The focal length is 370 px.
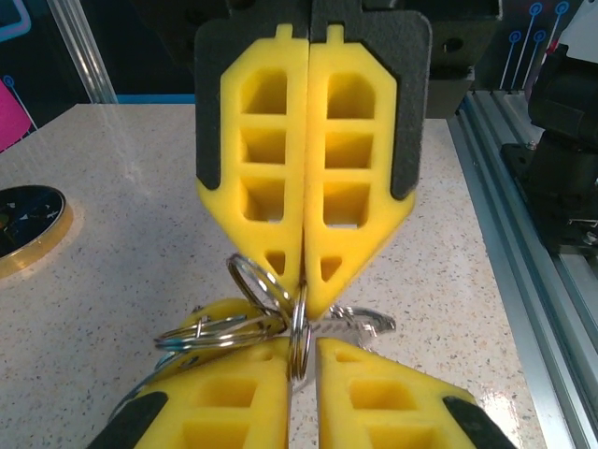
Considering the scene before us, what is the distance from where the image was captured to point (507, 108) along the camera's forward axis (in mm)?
580

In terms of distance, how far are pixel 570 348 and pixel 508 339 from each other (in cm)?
4.3

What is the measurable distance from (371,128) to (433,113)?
0.221ft

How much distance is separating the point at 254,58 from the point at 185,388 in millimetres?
68

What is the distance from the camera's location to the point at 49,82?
666 millimetres

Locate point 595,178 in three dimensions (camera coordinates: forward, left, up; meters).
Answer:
(0.365, -0.301, 0.046)

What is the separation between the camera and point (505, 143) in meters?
0.498

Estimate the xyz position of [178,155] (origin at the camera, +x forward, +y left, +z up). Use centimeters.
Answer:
(53.5, 17.7, 10.0)

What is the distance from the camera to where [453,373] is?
0.258 meters

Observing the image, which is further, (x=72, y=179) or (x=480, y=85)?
(x=480, y=85)

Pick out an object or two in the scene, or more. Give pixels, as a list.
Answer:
- keyring (299, 332)

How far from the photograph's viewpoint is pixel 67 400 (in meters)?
0.263

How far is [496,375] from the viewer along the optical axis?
0.255 metres

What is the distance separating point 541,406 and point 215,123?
0.922 feet

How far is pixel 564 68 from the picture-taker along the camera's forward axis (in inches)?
12.63

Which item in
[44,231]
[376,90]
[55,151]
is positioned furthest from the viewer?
[55,151]

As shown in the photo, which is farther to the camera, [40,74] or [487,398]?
[40,74]

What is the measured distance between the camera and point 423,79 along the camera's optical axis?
7.6cm
